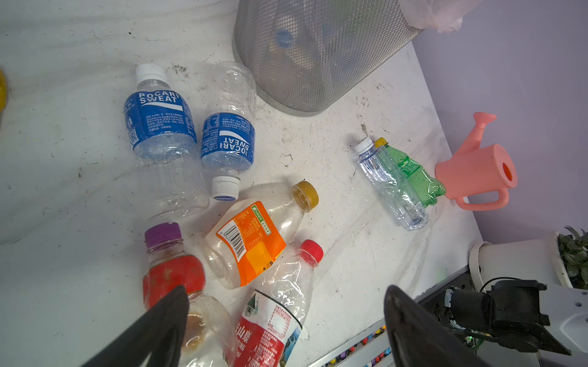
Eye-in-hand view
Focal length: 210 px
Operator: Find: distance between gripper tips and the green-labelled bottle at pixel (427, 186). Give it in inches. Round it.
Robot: ~15 in
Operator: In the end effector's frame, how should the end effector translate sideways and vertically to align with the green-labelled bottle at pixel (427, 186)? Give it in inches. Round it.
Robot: right by 10 in / down by 4 in
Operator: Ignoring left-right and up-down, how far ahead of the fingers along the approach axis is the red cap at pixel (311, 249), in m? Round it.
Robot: ~0.14 m
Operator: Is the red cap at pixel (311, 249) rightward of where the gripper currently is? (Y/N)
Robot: Y
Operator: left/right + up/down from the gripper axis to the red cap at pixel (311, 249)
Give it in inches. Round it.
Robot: right by 1 in / down by 4 in
